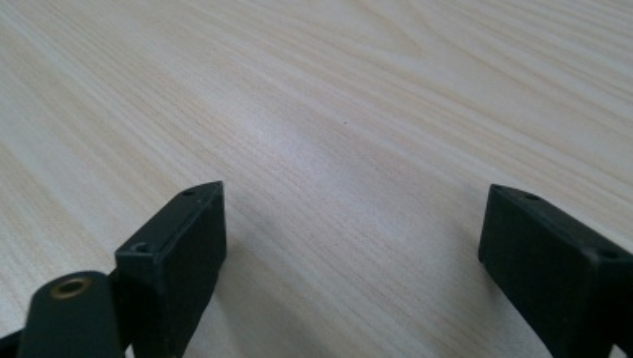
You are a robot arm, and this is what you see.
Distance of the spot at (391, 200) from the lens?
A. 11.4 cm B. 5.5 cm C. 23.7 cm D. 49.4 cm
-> A.
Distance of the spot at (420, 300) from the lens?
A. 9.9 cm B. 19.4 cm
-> A.
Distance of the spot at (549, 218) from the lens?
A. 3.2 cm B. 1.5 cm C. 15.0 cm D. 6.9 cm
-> D.
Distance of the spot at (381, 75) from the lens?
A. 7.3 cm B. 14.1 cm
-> B.
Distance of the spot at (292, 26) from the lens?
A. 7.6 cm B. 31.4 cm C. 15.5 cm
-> C.
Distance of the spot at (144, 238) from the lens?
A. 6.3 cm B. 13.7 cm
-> A.
